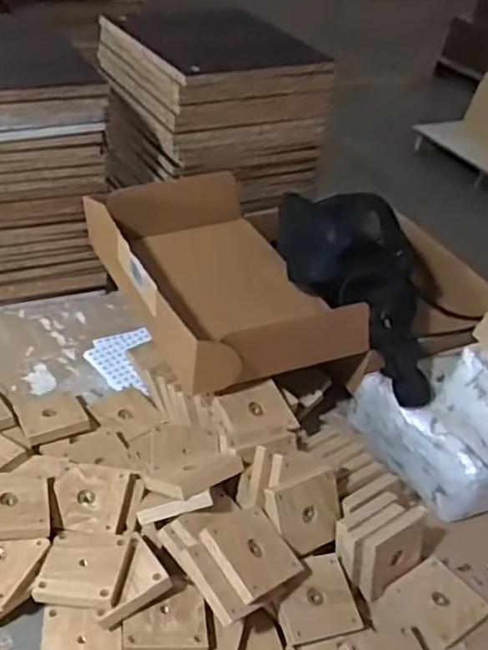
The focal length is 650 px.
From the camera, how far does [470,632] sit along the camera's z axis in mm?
702

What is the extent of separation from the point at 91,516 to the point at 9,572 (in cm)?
10.6

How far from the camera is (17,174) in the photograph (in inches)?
36.08

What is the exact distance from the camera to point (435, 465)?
81.6 centimetres

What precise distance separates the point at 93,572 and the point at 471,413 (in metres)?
0.469

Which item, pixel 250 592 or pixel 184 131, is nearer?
pixel 250 592

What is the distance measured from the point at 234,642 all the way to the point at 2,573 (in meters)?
0.245

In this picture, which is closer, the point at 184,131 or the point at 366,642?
the point at 366,642

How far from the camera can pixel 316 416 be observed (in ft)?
3.070

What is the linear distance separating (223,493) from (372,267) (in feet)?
1.262

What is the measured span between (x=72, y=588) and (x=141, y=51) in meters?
0.827

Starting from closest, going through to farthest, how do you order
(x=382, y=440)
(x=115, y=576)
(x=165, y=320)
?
(x=115, y=576), (x=165, y=320), (x=382, y=440)

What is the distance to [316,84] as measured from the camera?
1154 mm

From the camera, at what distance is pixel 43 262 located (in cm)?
99.9

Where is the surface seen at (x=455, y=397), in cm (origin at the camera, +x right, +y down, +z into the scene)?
(24.6, 9.2, 80.7)

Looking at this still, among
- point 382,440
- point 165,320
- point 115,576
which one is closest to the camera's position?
point 115,576

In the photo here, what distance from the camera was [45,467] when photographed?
706mm

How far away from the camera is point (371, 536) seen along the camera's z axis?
680 mm

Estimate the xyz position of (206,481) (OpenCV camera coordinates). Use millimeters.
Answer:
(-40, 169, 685)

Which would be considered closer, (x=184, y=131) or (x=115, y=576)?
(x=115, y=576)

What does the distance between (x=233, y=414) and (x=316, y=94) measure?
2.028ft

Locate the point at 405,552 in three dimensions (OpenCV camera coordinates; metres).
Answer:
(0.183, 0.259, 0.730)

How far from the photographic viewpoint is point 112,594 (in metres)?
0.575
